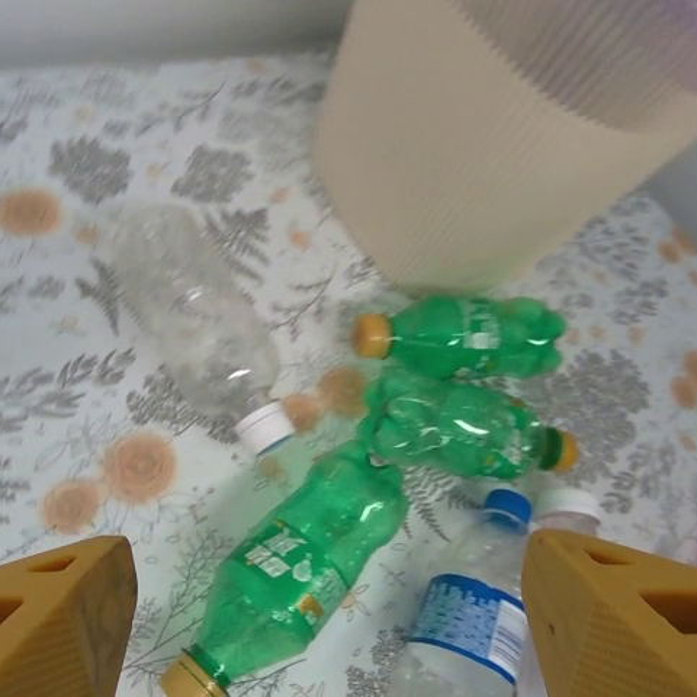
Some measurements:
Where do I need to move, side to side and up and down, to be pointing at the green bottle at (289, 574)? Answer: left by 2 cm, down by 15 cm
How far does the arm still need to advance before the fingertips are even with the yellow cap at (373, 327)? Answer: about 28 cm
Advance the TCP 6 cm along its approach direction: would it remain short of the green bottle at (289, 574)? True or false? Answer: true
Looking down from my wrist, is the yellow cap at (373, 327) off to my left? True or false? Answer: false
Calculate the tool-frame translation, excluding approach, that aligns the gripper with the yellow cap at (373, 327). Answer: right by 3 cm, down by 8 cm
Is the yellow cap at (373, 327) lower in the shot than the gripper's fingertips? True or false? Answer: false
